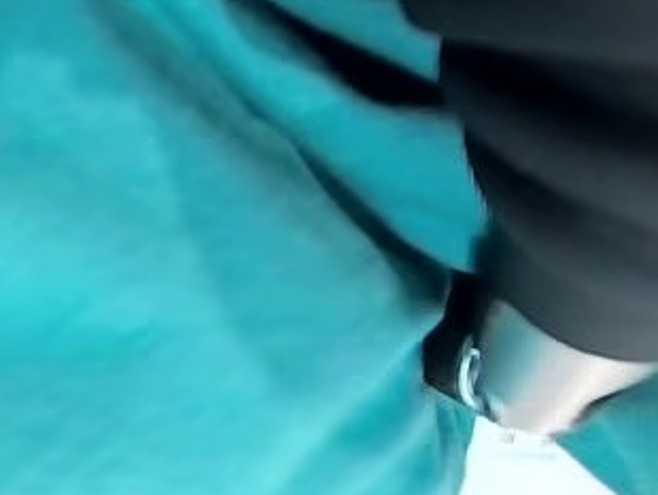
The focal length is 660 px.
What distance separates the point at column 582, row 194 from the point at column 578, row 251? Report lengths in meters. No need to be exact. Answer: 0.01 m.
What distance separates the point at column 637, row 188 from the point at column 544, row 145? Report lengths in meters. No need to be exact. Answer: 0.01 m.
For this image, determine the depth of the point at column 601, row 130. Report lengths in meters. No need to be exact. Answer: 0.07 m.
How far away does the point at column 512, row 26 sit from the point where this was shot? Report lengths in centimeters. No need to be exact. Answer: 7 cm.
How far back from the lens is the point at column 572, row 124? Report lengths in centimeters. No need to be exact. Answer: 7 cm.
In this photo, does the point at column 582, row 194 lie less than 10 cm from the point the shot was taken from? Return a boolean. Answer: True
